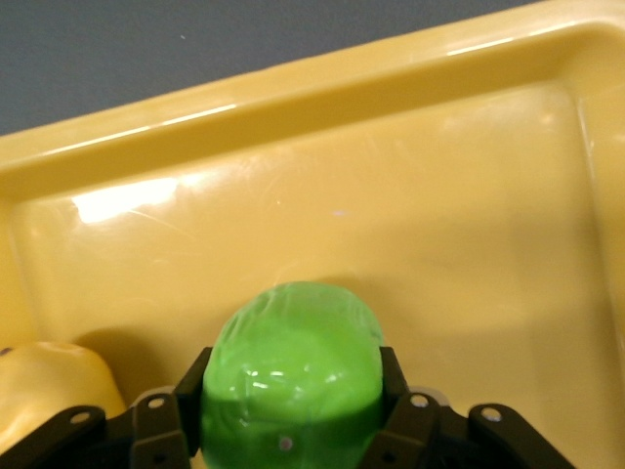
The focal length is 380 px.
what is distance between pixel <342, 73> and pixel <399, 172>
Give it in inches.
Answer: 2.1 in
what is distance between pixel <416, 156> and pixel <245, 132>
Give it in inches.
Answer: 3.2 in
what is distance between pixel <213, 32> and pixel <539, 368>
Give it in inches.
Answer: 9.0 in
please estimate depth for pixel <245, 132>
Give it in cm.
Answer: About 17.3 cm from the camera.
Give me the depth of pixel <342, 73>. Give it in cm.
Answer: 15.7 cm from the camera.
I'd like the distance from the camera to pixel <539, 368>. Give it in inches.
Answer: Looks like 7.2 in.
